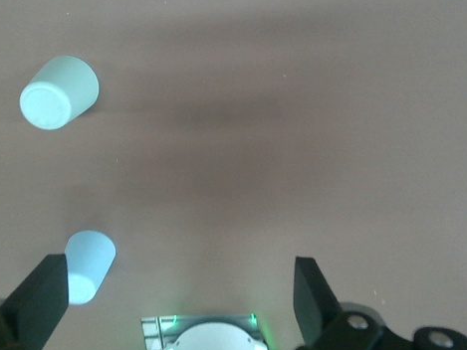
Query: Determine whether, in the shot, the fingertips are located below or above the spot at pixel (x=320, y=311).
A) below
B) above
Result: B)
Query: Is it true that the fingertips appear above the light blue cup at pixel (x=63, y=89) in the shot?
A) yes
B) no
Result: B)
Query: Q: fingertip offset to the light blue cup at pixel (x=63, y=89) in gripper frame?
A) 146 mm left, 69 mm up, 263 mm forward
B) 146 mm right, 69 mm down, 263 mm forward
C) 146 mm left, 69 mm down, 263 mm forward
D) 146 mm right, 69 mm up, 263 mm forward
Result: A)
